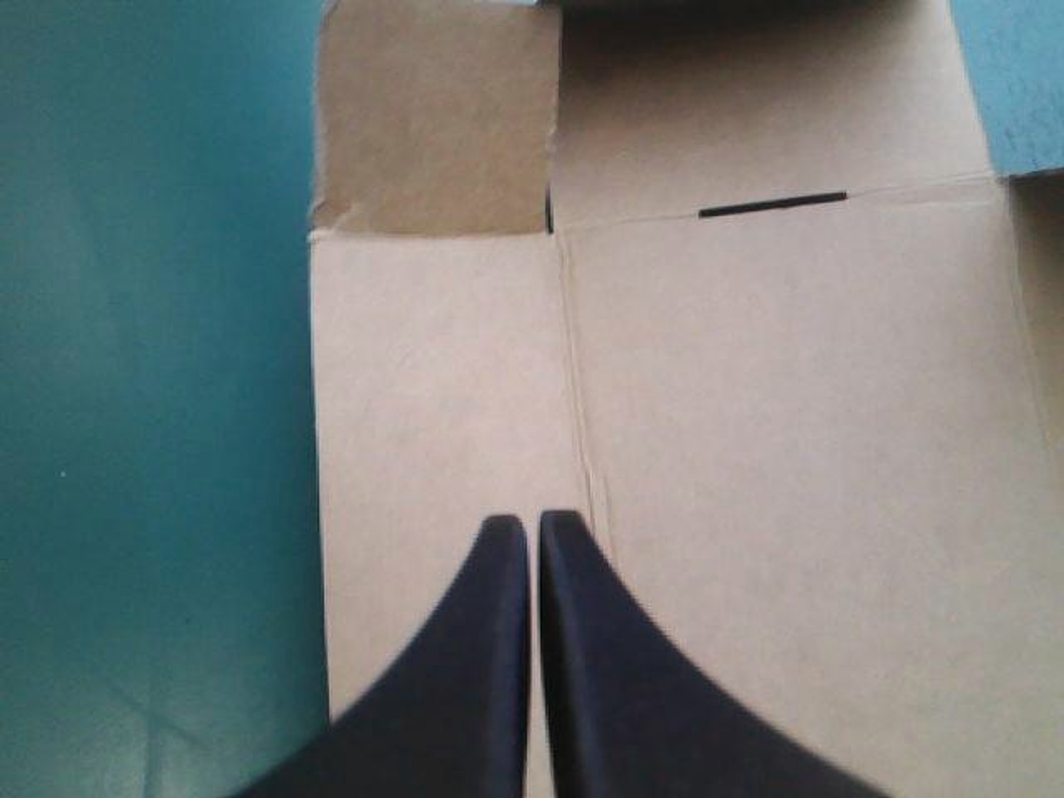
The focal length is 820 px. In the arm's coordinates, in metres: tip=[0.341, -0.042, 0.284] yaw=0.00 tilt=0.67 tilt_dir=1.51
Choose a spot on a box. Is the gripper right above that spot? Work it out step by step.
Box: at (798, 467)
Spot straight below the gripper: (508, 600)
Gap right in the picture ~ 0.120 m
Gap up in the picture ~ 0.050 m
Picture right, in the arm's axes = (cos(yaw), sin(yaw)) = (cos(0.00), sin(0.00)) = (1.000, 0.000)
Picture up, in the arm's axes = (-sin(yaw), cos(yaw)) = (0.000, 1.000)
Move = gap right * picture right + gap up * picture up = 0.120 * (1.000, 0.000) + 0.050 * (0.000, 1.000) = (0.120, 0.050) m
Target = tip + move = (0.341, -0.042) + (0.120, 0.050) = (0.461, 0.008) m
Length of the move = sqrt(0.120**2 + 0.050**2) = 0.130 m
Lined up (within 0.02 m)? 0.130 >= 0.02, so no
